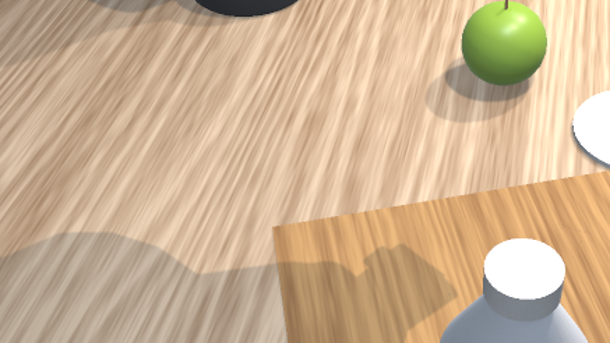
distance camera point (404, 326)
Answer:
Somewhere near 52.1cm.
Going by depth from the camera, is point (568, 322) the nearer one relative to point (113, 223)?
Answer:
yes
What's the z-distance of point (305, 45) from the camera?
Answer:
Point (305, 45) sits about 76.5cm away.
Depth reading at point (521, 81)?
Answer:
67.6cm or so.
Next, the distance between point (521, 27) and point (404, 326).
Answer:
Around 26.9cm, point to point.
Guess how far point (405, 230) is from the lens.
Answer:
58.2cm from the camera.
